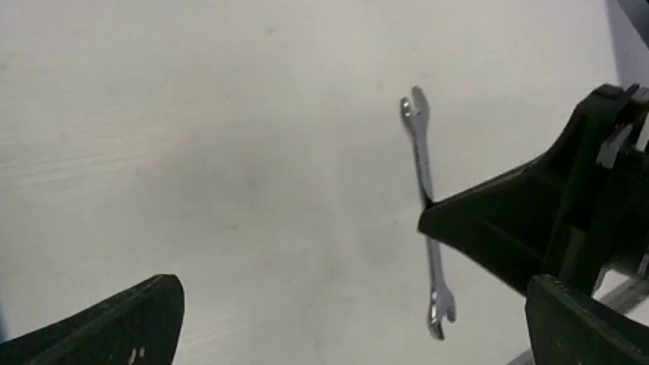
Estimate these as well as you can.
Give the depth of the wrench relative to the camera. (in cm) Reply in plain English.
About 46.8cm.
How far should you strafe to line up with the wrench in cm? Reply in plain English.
It comes to 3.9cm right.
